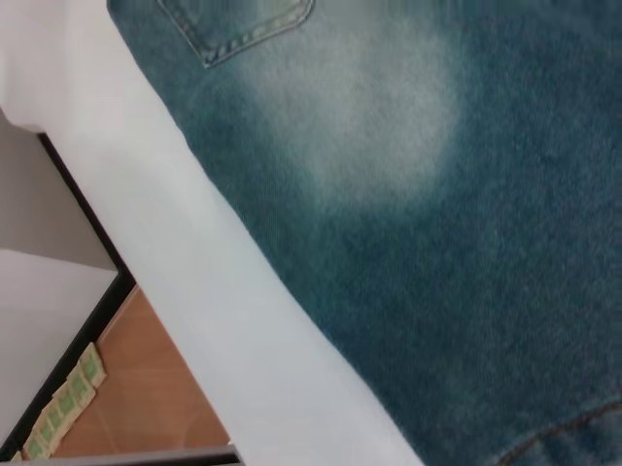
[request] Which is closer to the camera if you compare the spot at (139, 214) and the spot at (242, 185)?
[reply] the spot at (242, 185)
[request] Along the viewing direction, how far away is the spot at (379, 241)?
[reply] 24.9cm
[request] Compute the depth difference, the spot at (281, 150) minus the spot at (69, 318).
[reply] -118.5cm
